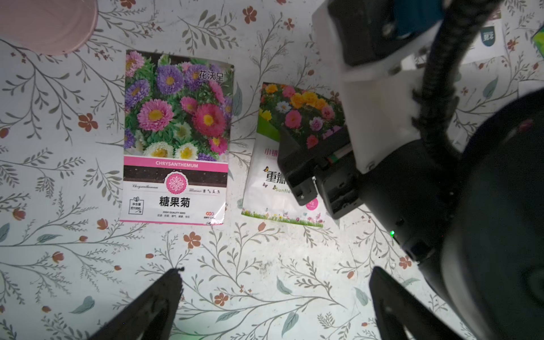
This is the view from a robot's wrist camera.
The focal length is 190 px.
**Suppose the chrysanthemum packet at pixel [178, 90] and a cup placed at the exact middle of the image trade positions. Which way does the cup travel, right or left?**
left

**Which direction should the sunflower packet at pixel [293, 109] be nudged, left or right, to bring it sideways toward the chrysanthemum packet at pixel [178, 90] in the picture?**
left

